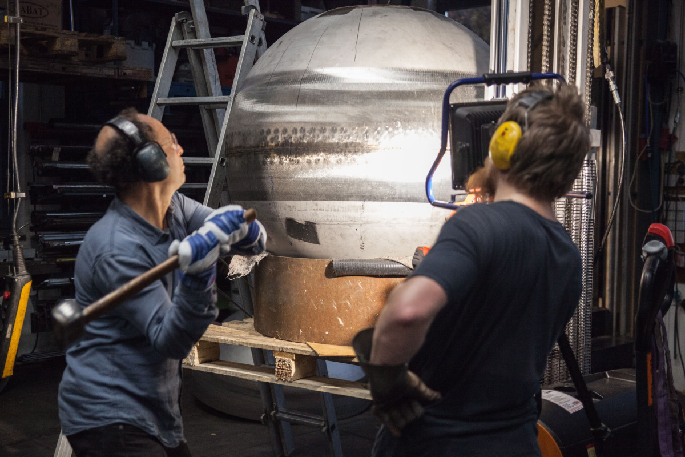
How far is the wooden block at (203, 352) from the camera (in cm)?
316.8
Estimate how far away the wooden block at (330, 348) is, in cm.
274.6
